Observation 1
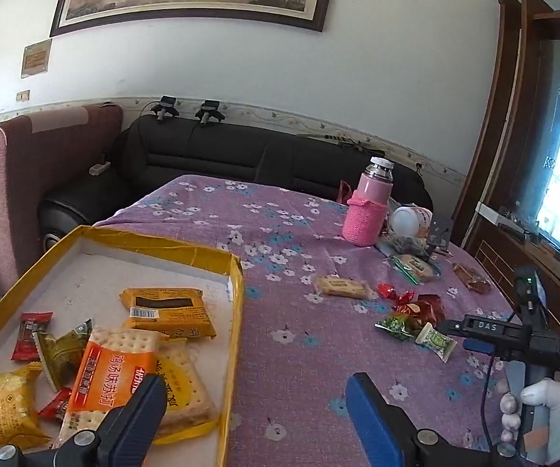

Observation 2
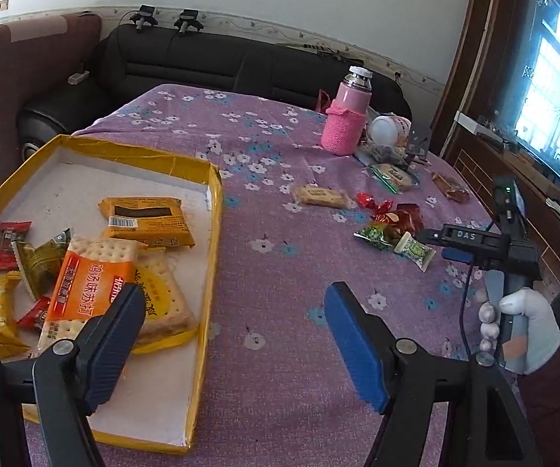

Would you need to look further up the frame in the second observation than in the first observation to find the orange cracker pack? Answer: yes
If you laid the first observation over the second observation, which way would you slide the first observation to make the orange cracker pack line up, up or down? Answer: up
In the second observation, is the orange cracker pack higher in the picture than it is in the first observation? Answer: yes
